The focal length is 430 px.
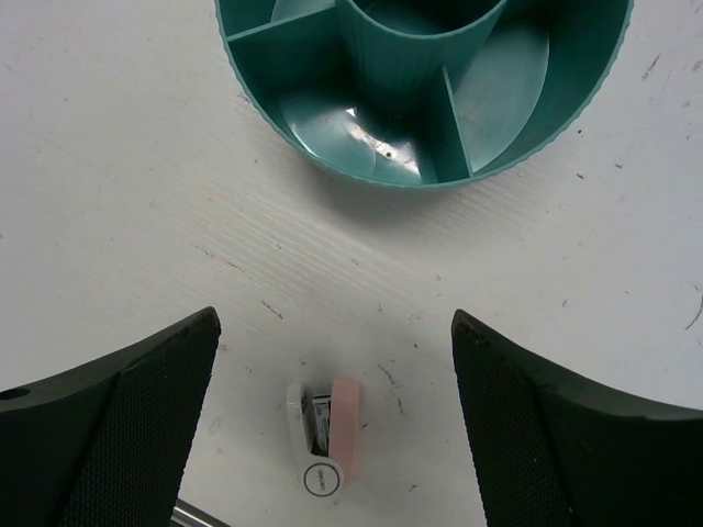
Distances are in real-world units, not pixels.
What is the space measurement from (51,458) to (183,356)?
53mm

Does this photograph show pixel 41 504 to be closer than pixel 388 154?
Yes

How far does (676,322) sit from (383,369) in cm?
17.5

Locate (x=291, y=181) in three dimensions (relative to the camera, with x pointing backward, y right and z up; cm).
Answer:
(-25.4, -3.5, 5.2)

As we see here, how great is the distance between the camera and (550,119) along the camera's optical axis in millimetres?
178

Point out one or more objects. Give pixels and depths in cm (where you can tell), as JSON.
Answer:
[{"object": "teal organiser", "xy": [423, 181]}, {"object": "pink-white block", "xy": [326, 435], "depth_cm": 24.9}]

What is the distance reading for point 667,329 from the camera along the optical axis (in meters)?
0.251

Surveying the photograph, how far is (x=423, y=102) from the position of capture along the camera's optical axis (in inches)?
7.62

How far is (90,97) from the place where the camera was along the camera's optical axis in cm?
25.4

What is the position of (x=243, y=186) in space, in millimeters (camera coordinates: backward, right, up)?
(-255, -64, 50)

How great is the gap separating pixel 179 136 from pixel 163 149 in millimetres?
13

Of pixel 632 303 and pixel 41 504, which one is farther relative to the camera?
pixel 632 303

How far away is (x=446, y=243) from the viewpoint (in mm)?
253

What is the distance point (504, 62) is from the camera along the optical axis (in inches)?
8.48

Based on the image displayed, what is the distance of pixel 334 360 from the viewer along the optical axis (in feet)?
0.867

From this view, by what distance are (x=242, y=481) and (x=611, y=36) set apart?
0.994ft

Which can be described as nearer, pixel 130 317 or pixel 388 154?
pixel 388 154

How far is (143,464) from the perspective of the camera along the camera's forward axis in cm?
9.7
